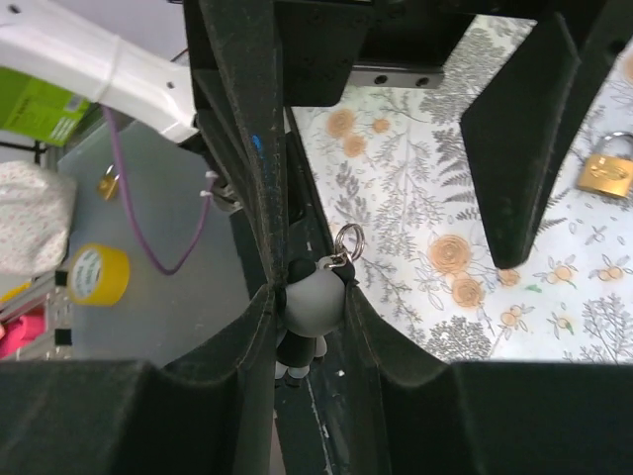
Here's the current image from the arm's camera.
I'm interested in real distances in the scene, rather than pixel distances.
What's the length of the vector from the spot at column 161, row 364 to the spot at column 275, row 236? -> 50.7 centimetres.
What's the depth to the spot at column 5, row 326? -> 76.7 centimetres.
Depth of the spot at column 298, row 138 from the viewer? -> 51.6 centimetres.
